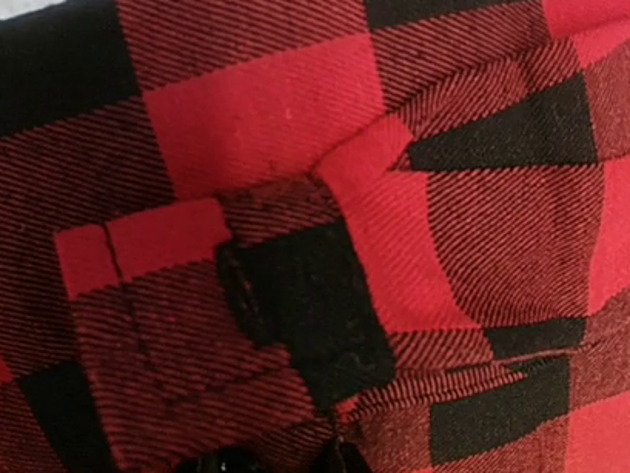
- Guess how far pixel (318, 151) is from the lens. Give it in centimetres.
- 8.3 cm
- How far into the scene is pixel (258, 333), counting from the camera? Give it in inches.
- 2.8 in
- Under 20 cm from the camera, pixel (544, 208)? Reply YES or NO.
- YES
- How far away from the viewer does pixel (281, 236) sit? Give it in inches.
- 2.9 in
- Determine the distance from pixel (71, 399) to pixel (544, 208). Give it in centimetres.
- 9.2 cm
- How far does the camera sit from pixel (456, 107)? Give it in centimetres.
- 8.7 cm
